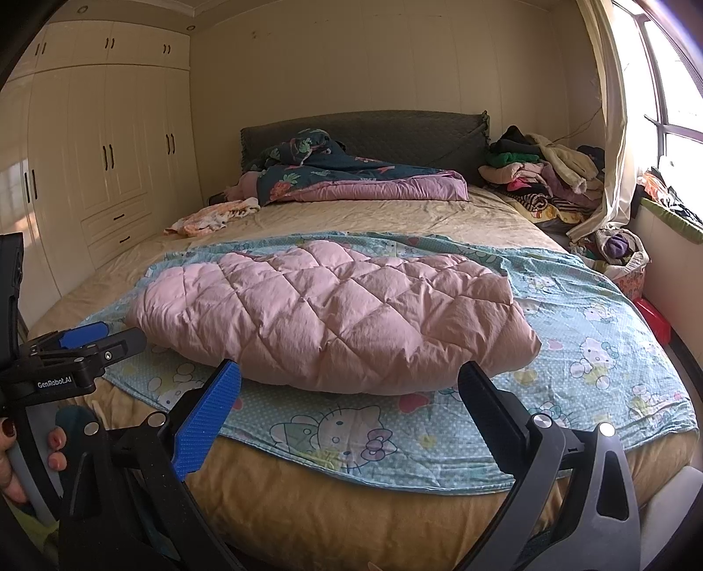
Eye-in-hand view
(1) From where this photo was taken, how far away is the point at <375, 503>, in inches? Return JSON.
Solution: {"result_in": 7.5}
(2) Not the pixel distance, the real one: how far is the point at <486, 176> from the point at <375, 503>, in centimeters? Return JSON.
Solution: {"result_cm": 210.9}
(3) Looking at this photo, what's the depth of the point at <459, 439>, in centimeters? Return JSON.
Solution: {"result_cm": 23.6}
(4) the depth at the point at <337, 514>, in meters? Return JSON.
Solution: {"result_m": 0.181}
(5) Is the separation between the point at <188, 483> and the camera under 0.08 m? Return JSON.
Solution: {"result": false}
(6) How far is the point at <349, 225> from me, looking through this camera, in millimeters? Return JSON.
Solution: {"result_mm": 960}
